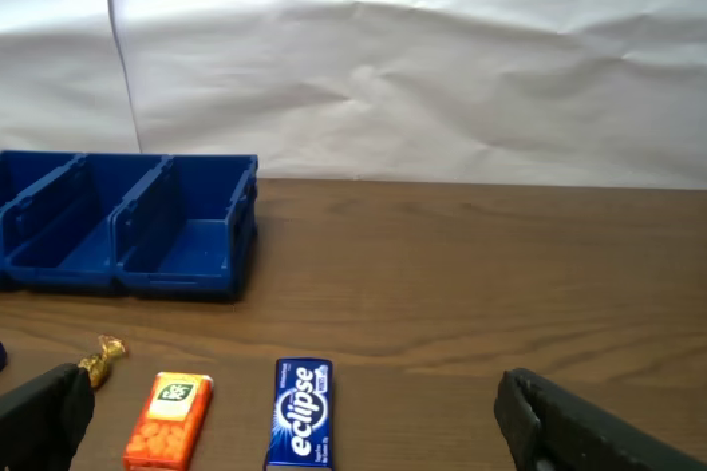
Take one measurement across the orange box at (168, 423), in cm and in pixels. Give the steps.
True size ≈ 3.8 cm
Edges: (141, 414), (197, 433)
Size in the image = sqrt((197 - 141)^2 + (433 - 414)^2) = 59 px
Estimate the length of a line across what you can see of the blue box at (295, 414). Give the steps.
True size ≈ 3.5 cm
Edges: (273, 414), (332, 414)
Size in the image = 332 - 273 = 59 px
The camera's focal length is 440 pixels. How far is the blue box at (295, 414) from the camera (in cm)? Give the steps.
Distance = focal length * true size / size in the image = 440 * 3.5 / 59 = 26.1 cm
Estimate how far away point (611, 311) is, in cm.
37.5
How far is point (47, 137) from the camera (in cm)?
62.7
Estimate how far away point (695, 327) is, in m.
0.36
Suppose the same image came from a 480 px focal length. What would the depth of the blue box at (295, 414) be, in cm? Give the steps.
Distance = focal length * true size / size in the image = 480 * 3.5 / 59 = 28.5 cm
